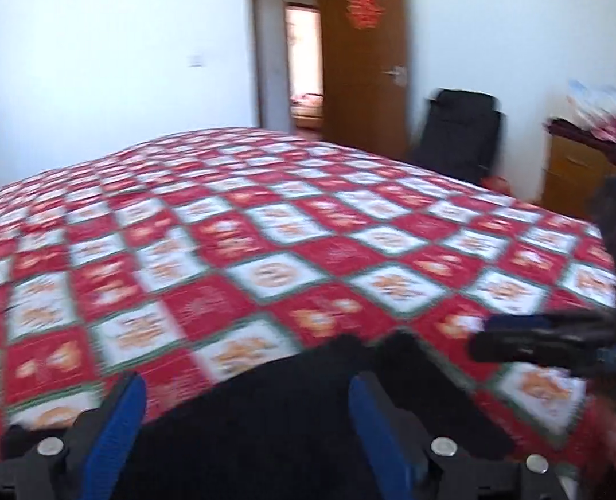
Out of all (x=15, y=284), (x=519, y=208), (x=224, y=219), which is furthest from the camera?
(x=519, y=208)

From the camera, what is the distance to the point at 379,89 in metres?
2.527

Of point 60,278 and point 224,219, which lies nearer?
point 60,278

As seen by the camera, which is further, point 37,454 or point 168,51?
point 168,51

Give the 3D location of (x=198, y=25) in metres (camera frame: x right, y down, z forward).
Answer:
(-0.676, -1.596, 2.009)

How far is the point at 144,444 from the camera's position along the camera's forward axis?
0.587ft

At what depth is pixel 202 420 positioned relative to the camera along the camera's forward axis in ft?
0.663

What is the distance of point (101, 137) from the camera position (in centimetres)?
190.2

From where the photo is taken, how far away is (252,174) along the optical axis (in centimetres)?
78.2

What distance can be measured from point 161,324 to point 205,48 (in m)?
2.401

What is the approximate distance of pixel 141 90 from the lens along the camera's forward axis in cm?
196.2

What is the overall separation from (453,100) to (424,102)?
28.6cm

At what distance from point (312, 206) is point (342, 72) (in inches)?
101.57

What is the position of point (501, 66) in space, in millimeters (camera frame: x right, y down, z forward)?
(1298, -1194, 1797)

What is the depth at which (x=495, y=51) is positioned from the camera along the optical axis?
178.4 cm

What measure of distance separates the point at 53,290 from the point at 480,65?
2.529 meters

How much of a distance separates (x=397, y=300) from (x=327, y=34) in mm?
3042

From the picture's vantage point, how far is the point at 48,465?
0.050m

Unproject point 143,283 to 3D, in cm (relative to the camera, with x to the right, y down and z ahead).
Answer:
(-19.7, 3.9, 39.0)

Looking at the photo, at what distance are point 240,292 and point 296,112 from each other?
15.403 feet

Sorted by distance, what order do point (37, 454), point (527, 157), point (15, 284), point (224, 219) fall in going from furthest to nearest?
point (527, 157) > point (224, 219) > point (15, 284) > point (37, 454)

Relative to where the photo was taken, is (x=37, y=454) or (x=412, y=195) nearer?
(x=37, y=454)

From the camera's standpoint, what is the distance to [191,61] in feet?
6.860
